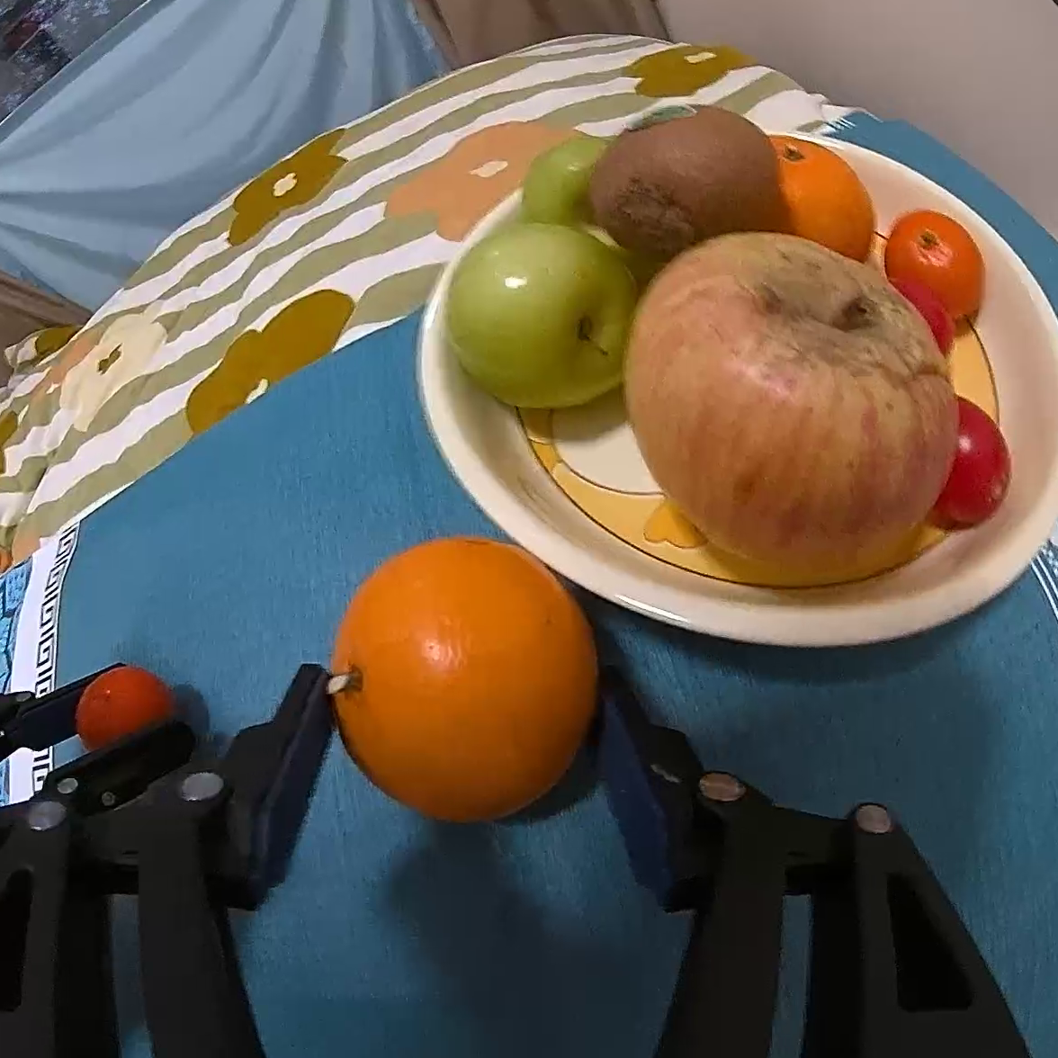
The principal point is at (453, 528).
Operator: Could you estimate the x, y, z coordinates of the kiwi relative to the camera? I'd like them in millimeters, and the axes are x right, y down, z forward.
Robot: [48, -76, 93]
